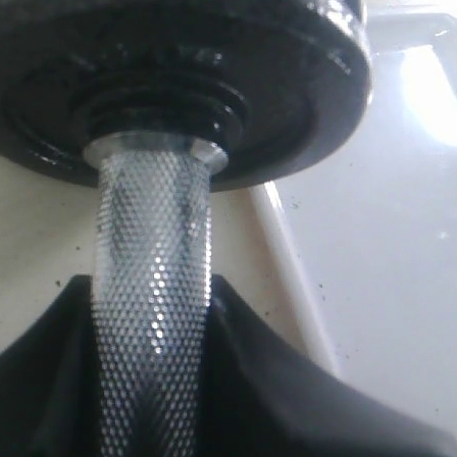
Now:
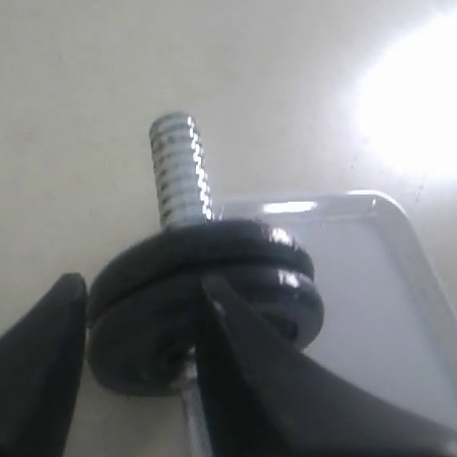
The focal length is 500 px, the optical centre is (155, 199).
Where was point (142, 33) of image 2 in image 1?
out of view
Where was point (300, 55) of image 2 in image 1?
out of view
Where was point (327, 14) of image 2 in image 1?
out of view
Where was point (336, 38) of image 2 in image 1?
out of view
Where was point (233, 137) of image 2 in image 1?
out of view
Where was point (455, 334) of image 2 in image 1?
out of view
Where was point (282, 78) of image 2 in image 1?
out of view
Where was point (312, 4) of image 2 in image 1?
out of view
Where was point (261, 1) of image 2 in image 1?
out of view
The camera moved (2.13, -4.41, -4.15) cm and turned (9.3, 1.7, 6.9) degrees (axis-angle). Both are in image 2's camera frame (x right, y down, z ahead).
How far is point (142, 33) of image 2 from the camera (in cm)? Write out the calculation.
In image 1: out of view, so can't triangulate
Estimated depth ≈ 33.4 cm
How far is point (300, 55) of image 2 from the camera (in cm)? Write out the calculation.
In image 1: out of view, so can't triangulate
Estimated depth ≈ 40.1 cm
